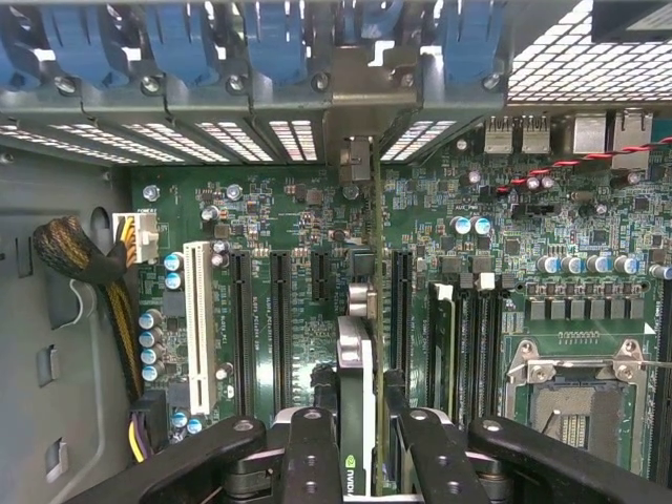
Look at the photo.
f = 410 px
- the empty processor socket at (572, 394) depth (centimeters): 22
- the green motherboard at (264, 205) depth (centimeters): 21
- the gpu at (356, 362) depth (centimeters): 13
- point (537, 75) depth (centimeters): 14
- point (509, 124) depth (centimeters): 19
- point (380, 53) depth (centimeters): 10
